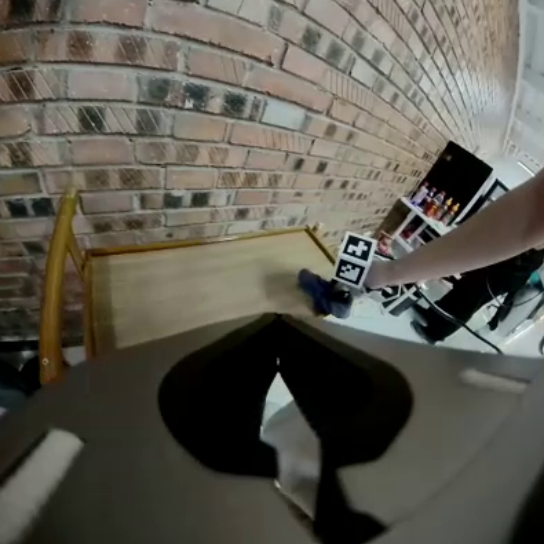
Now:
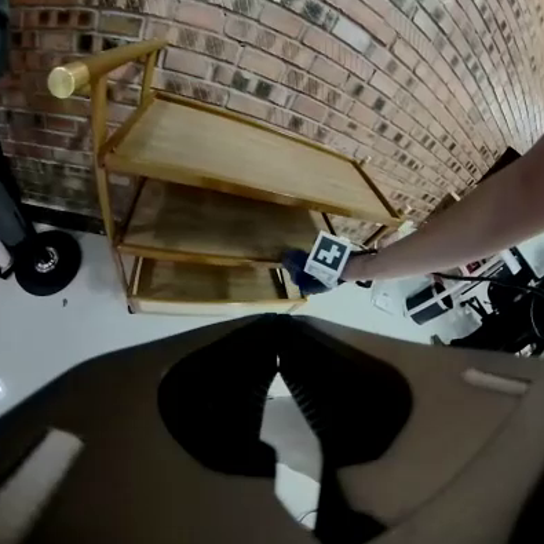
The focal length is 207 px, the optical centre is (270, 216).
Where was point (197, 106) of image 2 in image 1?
[138, 249]
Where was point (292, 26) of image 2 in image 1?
[215, 129]
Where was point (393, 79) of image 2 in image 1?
[333, 140]
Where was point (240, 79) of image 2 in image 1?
[172, 198]
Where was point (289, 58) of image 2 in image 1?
[220, 163]
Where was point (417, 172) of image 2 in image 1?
[367, 199]
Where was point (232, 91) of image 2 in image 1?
[167, 211]
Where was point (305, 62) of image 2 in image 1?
[237, 161]
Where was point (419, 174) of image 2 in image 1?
[368, 199]
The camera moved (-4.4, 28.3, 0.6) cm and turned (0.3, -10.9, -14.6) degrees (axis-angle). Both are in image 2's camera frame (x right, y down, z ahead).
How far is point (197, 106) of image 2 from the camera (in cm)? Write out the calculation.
Same point in image 1: (138, 249)
Lens distortion: too large to triangulate
Depth ≈ 46.3 cm
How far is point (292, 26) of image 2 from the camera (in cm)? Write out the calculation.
Same point in image 1: (215, 129)
Lens distortion: too large to triangulate
Depth ≈ 40.9 cm
